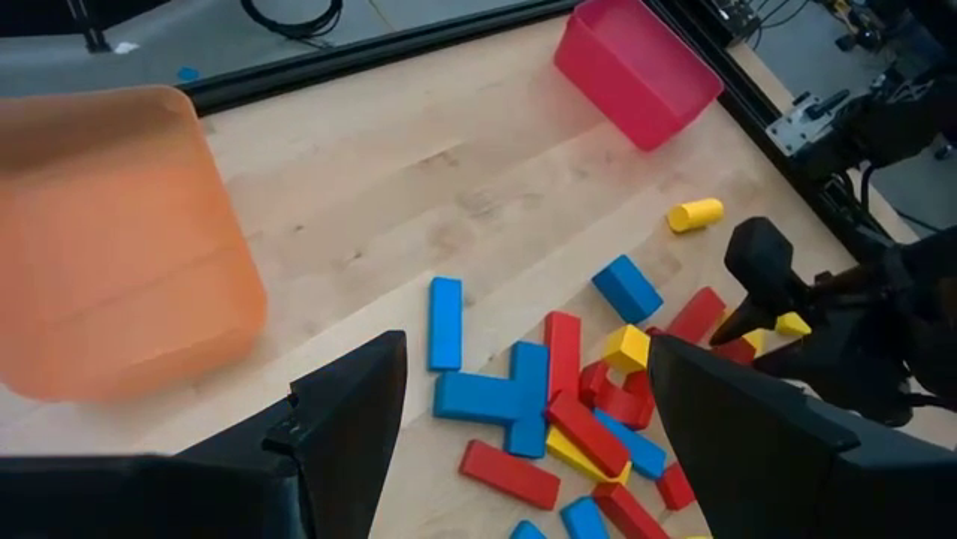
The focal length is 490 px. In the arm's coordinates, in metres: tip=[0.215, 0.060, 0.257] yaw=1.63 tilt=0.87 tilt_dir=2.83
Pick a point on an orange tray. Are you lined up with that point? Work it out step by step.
Orange tray: at (112, 241)
Going straight down, the gripper lands at: (348, 456)
Gap right in the image ≈ -0.176 m
Gap up in the image ≈ 0.136 m
Image right, in the arm's axes = (cos(yaw), sin(yaw)) = (cos(1.63), sin(1.63)) = (-0.059, 0.998)
Image up, in the arm's axes = (-sin(yaw), cos(yaw)) = (-0.998, -0.059)
Move = gap right × image right + gap up × image up = -0.176 × (-0.059, 0.998) + 0.136 × (-0.998, -0.059) = (-0.125, -0.184) m
New position = tip + move = (0.215, 0.060) + (-0.125, -0.184) = (0.090, -0.124) m
Length of the move = √((-0.125)² + (-0.184)²) = 0.222 m
Lined up (within 0.02 m)? 0.222 ≥ 0.02, so no
